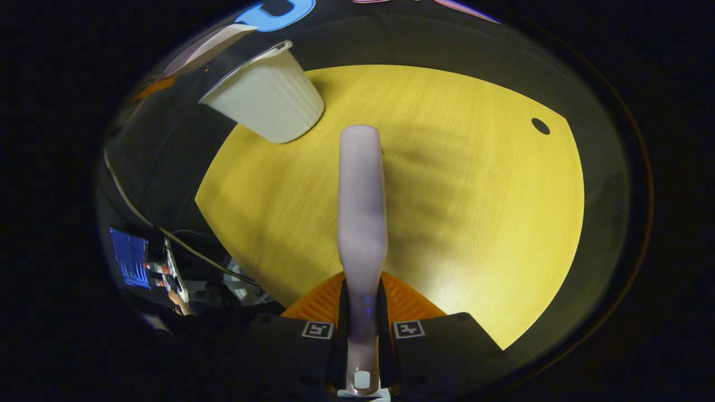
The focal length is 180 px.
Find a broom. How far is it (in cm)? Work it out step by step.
Position in the image: (362, 212)
Endpoints: (341, 263), (383, 263)
Size in pixels = 383 - 341 = 42 px
Physical size: about 2.5 cm
Depth = focal length * physical size / size in pixels = 180 * 2.5 / 42 = 10.7 cm
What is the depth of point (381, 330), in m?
0.065
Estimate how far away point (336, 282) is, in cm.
11.4
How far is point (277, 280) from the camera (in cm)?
20.8
